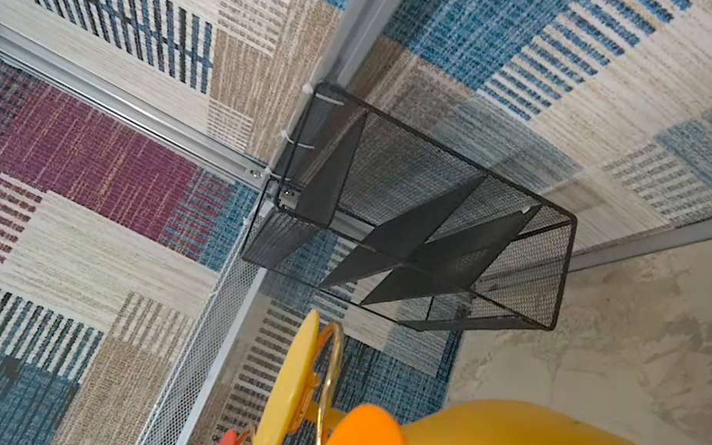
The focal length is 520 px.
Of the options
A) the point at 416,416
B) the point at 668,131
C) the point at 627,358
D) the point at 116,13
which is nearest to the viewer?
the point at 668,131

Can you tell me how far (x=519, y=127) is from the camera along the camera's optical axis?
1.743 feet

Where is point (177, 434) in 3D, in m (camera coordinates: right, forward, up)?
(-0.244, 0.729, -0.277)

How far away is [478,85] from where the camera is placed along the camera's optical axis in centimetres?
50.4

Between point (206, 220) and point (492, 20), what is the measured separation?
566 mm

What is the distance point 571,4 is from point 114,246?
2.245 feet

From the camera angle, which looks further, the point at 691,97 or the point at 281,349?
the point at 281,349

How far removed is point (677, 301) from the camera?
1.554ft

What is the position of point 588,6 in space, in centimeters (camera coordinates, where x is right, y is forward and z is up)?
(17.3, 38.1, 14.8)

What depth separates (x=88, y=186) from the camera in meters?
0.806

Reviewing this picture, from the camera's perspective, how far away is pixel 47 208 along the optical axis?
30.76 inches

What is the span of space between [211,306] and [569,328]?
49.5cm

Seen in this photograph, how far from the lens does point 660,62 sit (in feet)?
1.291

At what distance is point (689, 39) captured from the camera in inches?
14.43

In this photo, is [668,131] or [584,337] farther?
[584,337]

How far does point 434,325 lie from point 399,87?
370mm

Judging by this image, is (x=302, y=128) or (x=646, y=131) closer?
(x=646, y=131)

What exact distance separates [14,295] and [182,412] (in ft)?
0.885

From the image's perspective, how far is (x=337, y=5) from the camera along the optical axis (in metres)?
0.483

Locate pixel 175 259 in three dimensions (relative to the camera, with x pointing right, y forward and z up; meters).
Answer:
(-0.273, 0.822, -0.056)

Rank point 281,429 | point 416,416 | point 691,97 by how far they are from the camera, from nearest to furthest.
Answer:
point 281,429 → point 691,97 → point 416,416

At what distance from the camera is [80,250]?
30.81 inches

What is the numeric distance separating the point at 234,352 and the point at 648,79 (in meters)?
0.656
